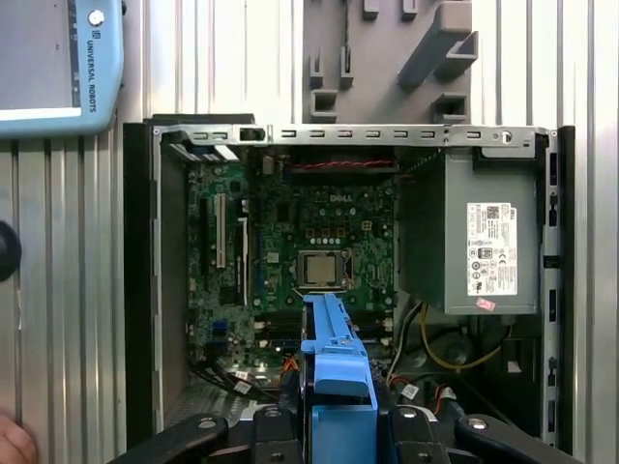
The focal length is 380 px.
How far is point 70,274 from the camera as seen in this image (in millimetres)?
463

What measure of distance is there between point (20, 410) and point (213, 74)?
473 millimetres

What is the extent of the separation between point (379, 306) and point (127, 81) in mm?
410

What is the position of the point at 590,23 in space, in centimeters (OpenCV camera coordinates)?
(35.4, -26.8, 47.7)

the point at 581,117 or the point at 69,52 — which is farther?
the point at 581,117

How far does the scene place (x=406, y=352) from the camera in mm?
466

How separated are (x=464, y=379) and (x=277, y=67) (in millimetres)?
438

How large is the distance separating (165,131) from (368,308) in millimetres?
295

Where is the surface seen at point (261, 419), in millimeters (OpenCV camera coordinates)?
(-13, 50, 105)

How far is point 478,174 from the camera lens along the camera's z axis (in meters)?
0.317

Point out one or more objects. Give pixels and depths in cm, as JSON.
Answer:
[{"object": "motherboard", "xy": [301, 262], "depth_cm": 45.0}]

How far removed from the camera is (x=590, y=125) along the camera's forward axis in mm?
478

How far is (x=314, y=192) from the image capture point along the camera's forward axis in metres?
0.454

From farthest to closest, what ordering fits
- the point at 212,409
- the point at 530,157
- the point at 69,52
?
1. the point at 69,52
2. the point at 212,409
3. the point at 530,157

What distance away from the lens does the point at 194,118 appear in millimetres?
324

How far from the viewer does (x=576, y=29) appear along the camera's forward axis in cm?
47.7

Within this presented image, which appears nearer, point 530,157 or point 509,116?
point 530,157

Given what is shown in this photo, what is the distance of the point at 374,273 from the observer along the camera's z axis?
1.504 ft
